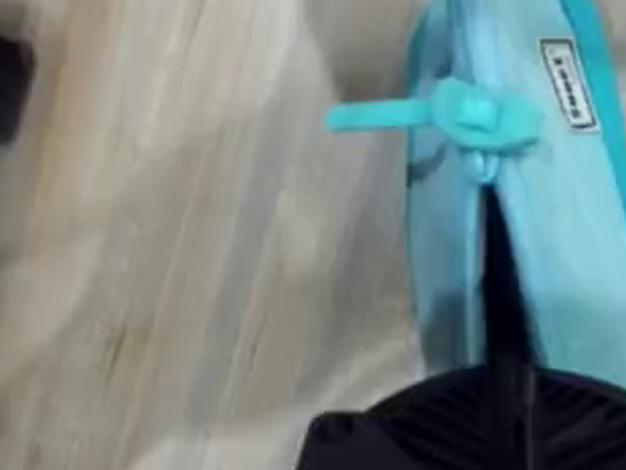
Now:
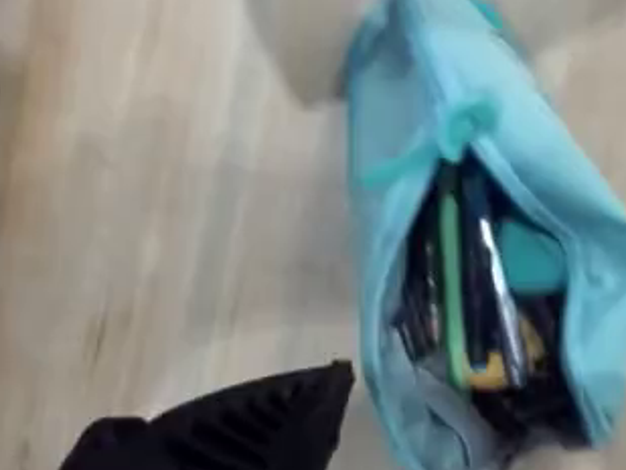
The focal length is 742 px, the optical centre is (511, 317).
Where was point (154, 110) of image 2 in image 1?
[194, 95]
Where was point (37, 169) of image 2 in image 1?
[69, 152]
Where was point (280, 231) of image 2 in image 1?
[317, 249]
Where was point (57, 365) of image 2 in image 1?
[75, 369]
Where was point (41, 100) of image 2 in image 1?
[78, 74]
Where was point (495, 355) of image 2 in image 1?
hidden
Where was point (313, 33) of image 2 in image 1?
[375, 14]
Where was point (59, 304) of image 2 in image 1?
[81, 304]
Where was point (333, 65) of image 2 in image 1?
[395, 56]
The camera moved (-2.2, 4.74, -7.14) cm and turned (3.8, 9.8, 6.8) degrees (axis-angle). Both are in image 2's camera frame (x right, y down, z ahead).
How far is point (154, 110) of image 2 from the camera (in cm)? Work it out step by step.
Same point in image 1: (194, 95)
Lens distortion: small
Corrected for the turn = (194, 95) rotated by (-3.8, -9.8, -6.8) degrees = (14, 179)
Disparity in x = 14 − 154 = -140 px
Pixels from centre = 14 − 511 = -497 px
Depth = (focal length × move right − pixels from centre × move ahead) / disparity = (742 × (-2.2) − (-497) × (-7.14)) / (-140) = (-1632.4 − 3548.58) / (-140) = -5180.98 / (-140) = 37.0 cm
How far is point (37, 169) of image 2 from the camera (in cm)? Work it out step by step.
Same point in image 1: (69, 152)
Lens distortion: small
Corrected for the turn = (69, 152) rotated by (-3.8, -9.8, -6.8) degrees = (-134, 252)
Disparity in x = -134 − 37 = -171 px
Pixels from centre = -134 − 511 = -645 px
Depth = (focal length × move right − pixels from centre × move ahead) / disparity = (742 × (-2.2) − (-645) × (-7.14)) / (-171) = (-1632.4 − 4605.3) / (-171) = -6237.7 / (-171) = 36.5 cm
